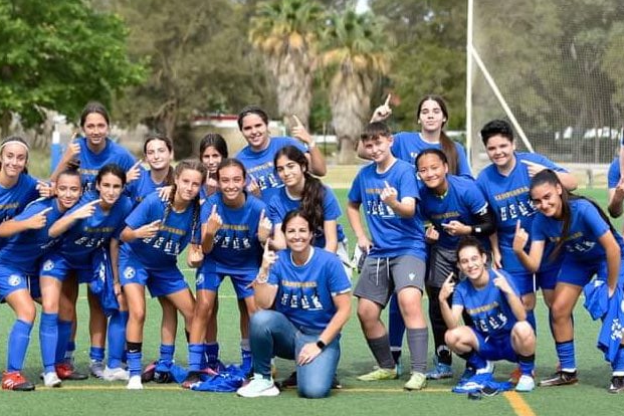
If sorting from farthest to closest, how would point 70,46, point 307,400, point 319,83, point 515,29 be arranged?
point 319,83
point 70,46
point 515,29
point 307,400

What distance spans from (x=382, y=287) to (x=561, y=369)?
119cm

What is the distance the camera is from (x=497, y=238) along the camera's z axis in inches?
278

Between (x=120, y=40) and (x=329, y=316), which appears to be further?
(x=120, y=40)

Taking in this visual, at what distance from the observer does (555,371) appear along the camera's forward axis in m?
7.34

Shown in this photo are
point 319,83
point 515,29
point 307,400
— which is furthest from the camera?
point 319,83

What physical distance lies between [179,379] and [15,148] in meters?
1.71

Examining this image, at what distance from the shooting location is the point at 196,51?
59.5 metres

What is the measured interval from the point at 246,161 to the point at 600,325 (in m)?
3.49

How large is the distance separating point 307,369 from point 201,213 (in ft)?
3.98

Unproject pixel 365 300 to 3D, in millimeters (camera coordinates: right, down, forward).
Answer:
(329, 575, 7024)

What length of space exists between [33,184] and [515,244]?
9.64 ft

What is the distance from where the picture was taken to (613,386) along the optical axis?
21.6ft

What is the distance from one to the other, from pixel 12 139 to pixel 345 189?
24.8 metres

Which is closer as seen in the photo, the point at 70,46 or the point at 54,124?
the point at 70,46

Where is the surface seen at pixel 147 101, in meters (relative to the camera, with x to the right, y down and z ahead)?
(-8.58, -5.52, 59.43)

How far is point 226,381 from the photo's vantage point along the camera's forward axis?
6.78 m

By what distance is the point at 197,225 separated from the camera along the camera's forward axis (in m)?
7.09

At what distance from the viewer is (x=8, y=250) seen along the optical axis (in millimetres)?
6954

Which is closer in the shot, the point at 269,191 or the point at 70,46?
the point at 269,191

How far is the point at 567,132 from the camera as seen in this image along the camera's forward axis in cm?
2878

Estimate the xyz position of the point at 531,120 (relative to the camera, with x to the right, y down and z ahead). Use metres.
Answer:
(5.60, -2.25, 29.01)

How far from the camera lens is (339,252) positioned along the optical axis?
719cm
